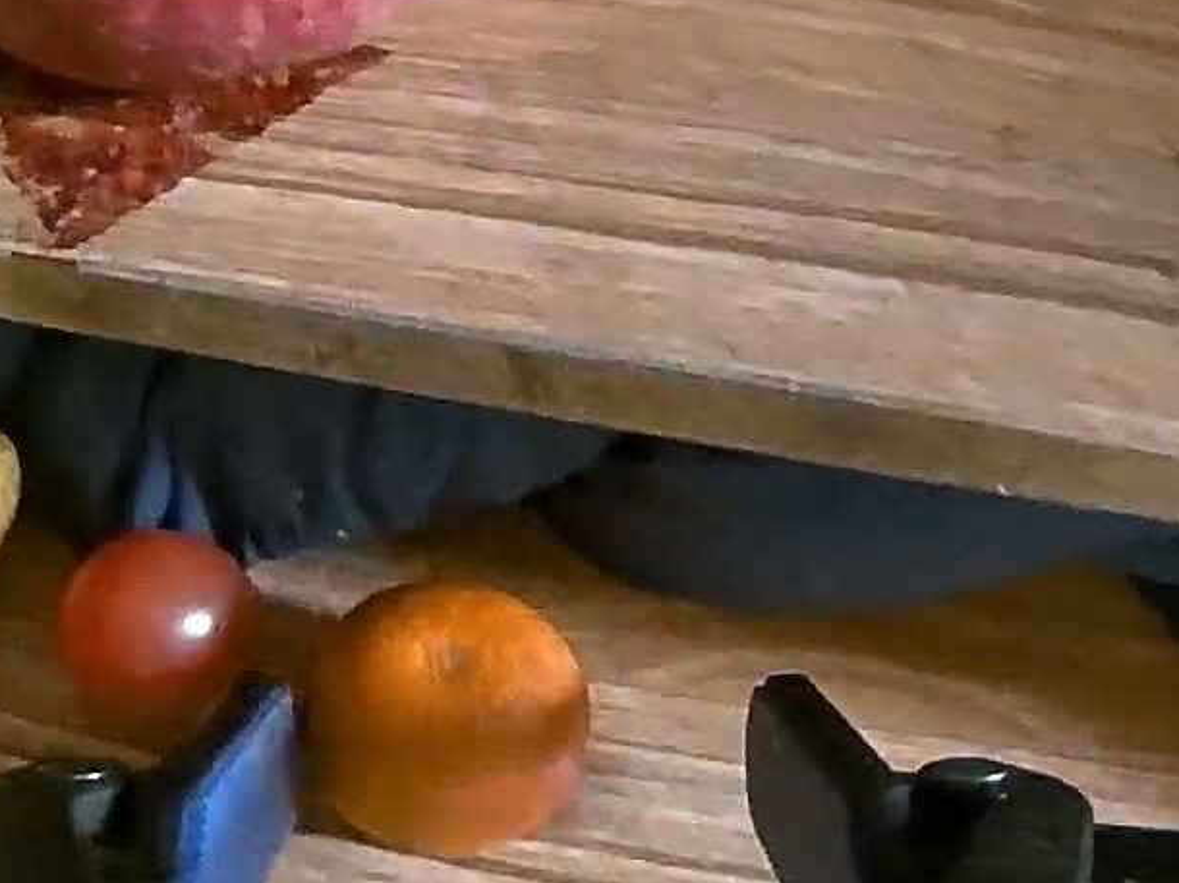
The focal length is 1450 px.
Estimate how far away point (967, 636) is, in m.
0.18
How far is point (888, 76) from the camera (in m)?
0.15
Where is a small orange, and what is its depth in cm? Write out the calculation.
Pixel: (447, 708)
Edges: (445, 582), (445, 854)
Size in pixels = 854 − 582 = 272 px
True size ≈ 3.2 cm
Depth = focal length × true size ÷ size in pixels = 1450 × 3.2 ÷ 272 = 17.1 cm
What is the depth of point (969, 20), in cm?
15.6
